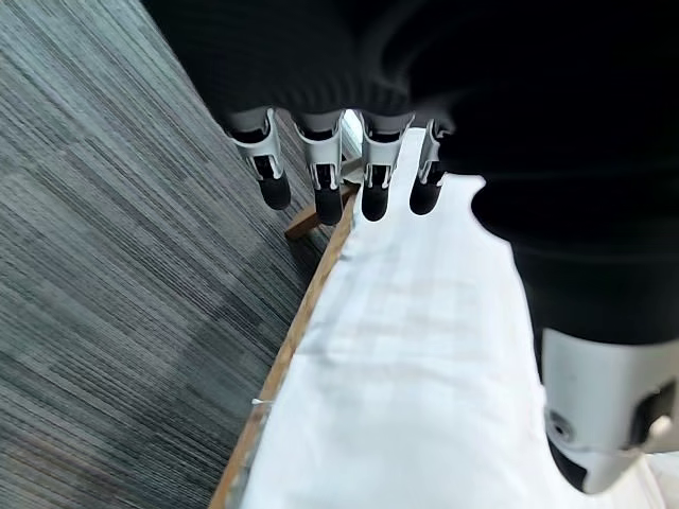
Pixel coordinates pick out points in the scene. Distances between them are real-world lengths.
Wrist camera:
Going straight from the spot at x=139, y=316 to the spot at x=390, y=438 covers 0.557 metres.
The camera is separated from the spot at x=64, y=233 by 0.579 metres.
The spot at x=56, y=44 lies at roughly 0.670 metres from the camera.
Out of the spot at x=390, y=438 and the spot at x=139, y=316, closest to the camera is the spot at x=390, y=438.
